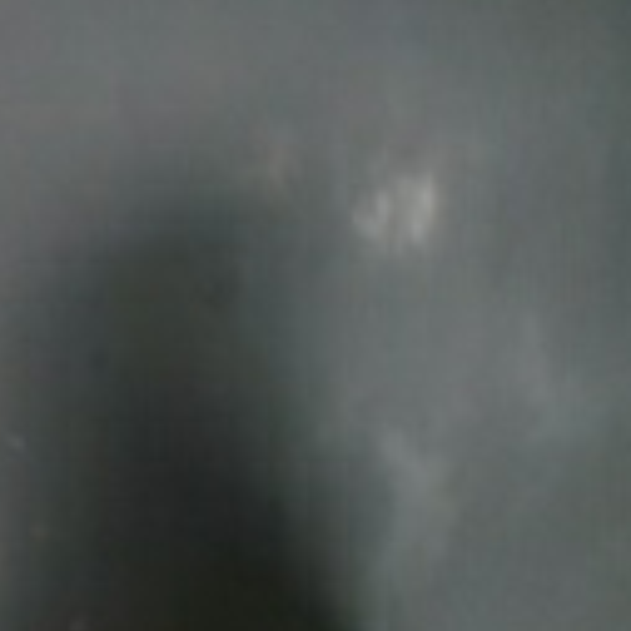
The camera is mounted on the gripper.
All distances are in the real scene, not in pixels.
- Now find how far point (27,250) is from point (534,598). A rough figure will do.
- 12 centimetres
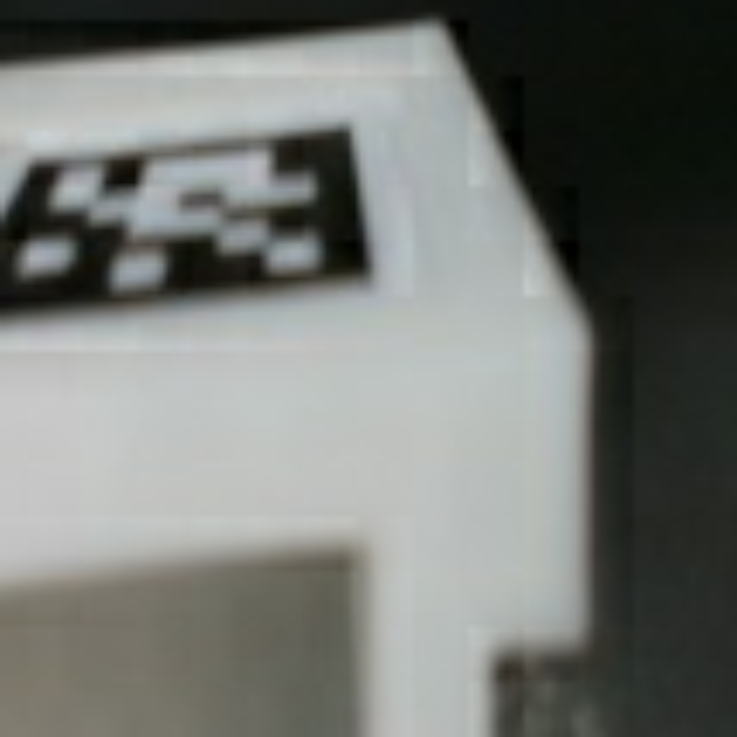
- Now find how far point (719,86) is from point (582,719). A rough figure will do.
- 3 centimetres
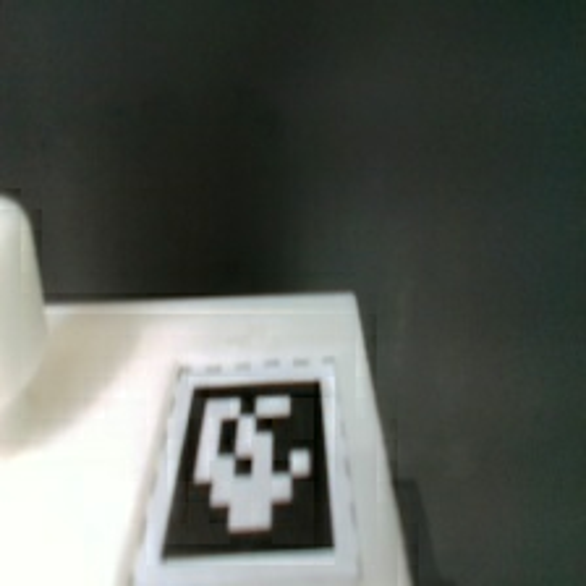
- Now find how far point (430,312) is from point (328,234). A rough figure will do.
- 4 centimetres
